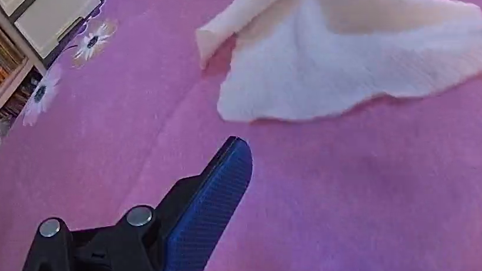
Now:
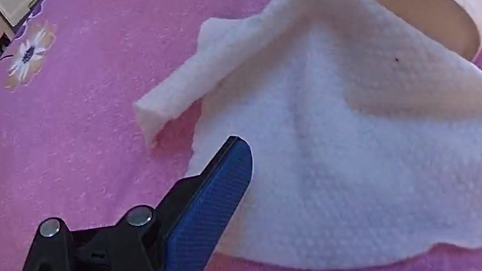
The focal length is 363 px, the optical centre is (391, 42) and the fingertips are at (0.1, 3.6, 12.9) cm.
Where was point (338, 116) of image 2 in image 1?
[321, 35]
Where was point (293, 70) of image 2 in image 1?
[294, 15]
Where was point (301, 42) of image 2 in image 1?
out of view
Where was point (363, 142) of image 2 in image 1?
[337, 46]
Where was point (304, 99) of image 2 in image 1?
[301, 27]
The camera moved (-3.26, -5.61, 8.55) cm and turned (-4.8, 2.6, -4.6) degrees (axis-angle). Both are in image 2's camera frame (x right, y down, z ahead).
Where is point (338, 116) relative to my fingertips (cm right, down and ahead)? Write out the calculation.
In image 1: (321, 35)
Lens distortion: small
Corrected for the turn = (321, 35) rotated by (4.8, -2.6, 4.6) degrees = (305, -2)
Shift in y = -2 - 116 = -118 px
Pixels from centre = -2 - 42 = -44 px
Depth = (focal length · move down - pixels from centre · move ahead) / shift = (363 · (-5.61) - (-44) · 8.55) / (-118) = (-2036.43 - (-376.2)) / (-118) = -1660.23 / (-118) = 14.1 cm
Right of the camera = (x - centre x) · depth / focal length = (338 - 391) · 14.1 / 363 = -2.1 cm
Down from the camera = (y - centre y) · depth / focal length = (116 - 42) · 14.1 / 363 = 2.9 cm
Offset = (right, down, depth) - fingertips = (-2.1, 2.9, 14.1) - (0.1, 3.6, 12.9) = (-2.2, -0.7, 1.2) cm
Between the fingers? maybe
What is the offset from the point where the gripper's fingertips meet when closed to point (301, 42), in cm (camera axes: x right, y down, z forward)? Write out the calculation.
In image 1: out of view, so can't triangulate
Estimated depth ≈ 14.0 cm
Right of the camera = (x - centre x) · depth / focal length = (301 - 391) · 14.0 / 363 = -3.5 cm
Down from the camera = (y - centre y) · depth / focal length = (42 - 42) · 14.0 / 363 = 0.0 cm
Offset = (right, down, depth) - fingertips = (-3.5, 0.0, 14.0) - (0.1, 3.6, 12.9) = (-3.6, -3.6, 1.1) cm
Between the fingers? no
